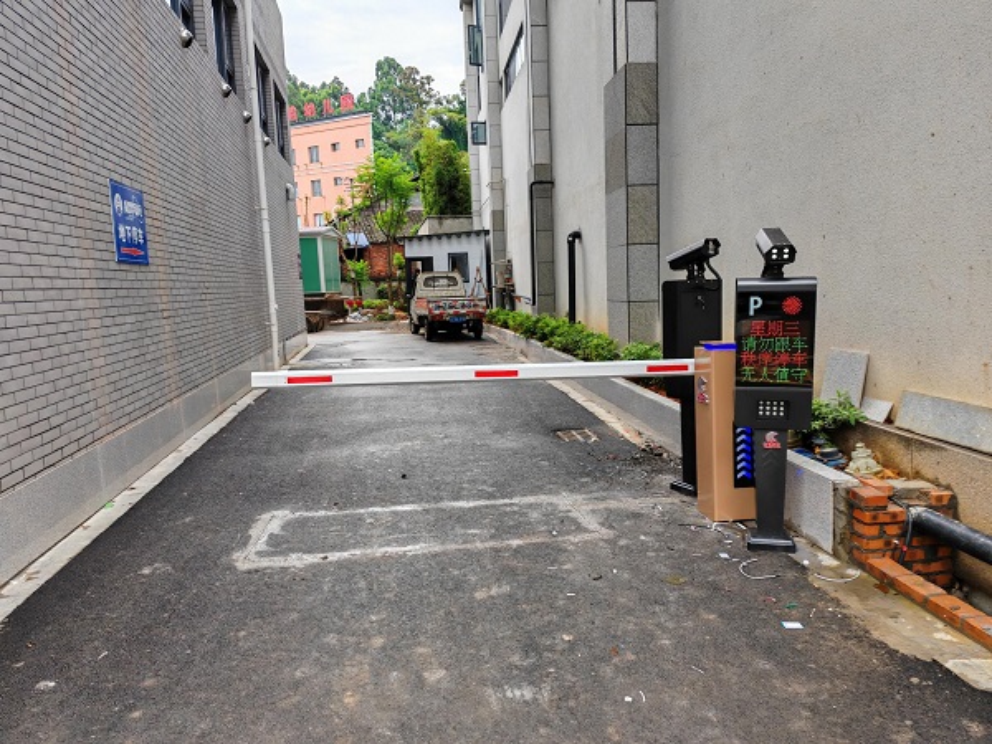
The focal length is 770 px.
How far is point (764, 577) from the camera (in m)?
3.900
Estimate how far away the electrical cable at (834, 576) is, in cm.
378.8
